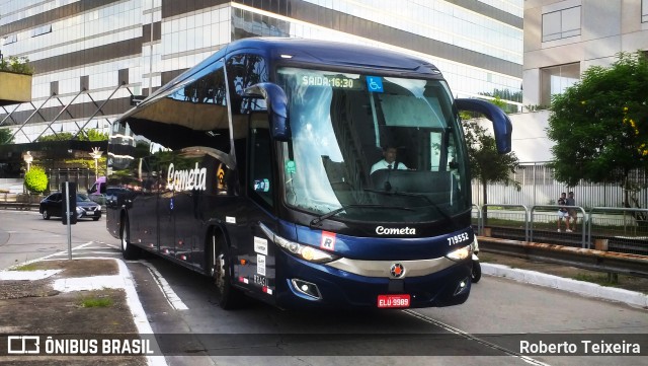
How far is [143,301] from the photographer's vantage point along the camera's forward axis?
9.70 metres

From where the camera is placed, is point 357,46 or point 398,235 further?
point 357,46

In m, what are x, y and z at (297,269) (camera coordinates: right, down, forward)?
(-0.28, 0.90, 6.84)

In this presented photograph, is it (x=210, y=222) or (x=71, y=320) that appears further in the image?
(x=210, y=222)

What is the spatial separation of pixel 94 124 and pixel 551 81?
56.2 metres

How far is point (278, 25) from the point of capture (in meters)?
55.4

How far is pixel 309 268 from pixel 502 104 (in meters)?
63.6

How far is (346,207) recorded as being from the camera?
22.5ft

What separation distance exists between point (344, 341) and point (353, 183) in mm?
1773

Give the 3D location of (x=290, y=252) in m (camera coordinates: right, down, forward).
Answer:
(-0.36, 0.73, 6.90)

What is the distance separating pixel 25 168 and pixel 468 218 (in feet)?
223

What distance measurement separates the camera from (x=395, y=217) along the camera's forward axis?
694cm

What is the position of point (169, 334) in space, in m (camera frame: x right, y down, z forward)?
(-1.77, 1.73, 7.52)

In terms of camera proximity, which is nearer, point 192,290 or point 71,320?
point 71,320

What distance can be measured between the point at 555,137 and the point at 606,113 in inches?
87.0

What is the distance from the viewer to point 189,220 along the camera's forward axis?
10.5m

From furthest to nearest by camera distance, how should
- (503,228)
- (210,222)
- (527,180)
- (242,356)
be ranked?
(527,180) → (503,228) → (210,222) → (242,356)

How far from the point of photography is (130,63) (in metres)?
70.5

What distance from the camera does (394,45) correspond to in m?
63.8

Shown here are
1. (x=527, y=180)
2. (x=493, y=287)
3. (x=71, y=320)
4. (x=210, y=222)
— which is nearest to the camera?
(x=71, y=320)

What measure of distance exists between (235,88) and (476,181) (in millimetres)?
23120

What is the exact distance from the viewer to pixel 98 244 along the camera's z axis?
19875mm

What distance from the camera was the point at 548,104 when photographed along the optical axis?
36.6 m
